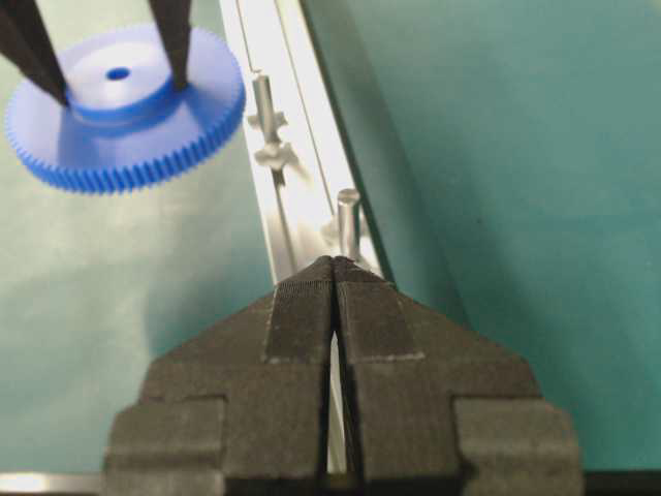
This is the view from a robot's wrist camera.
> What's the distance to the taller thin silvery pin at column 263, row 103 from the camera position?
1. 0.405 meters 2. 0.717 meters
1
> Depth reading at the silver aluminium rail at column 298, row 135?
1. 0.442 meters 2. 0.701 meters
1
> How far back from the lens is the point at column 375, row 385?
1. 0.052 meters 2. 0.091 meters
2
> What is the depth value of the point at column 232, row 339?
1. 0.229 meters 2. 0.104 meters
2
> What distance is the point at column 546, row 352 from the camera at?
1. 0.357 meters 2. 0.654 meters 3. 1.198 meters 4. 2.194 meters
1
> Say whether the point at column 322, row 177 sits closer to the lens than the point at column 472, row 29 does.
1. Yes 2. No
1
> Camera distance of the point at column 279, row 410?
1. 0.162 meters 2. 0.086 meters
2
